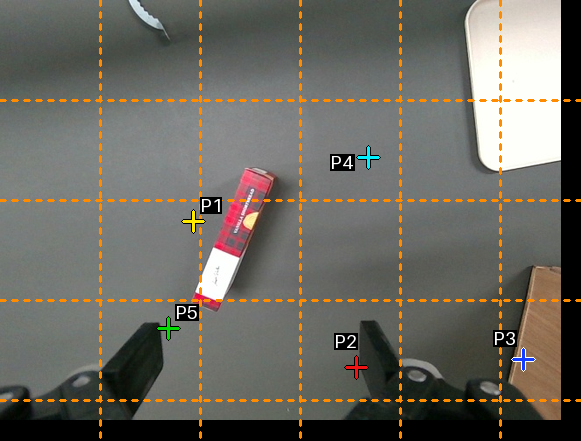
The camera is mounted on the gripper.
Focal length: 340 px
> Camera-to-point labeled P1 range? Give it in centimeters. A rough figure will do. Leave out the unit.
56
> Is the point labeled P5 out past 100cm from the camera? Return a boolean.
false
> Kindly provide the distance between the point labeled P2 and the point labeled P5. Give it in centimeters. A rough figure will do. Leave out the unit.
35
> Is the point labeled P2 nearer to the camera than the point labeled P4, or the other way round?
point labeled P4
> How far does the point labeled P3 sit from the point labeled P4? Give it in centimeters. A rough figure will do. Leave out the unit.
42
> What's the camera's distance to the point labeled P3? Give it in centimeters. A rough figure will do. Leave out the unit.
56
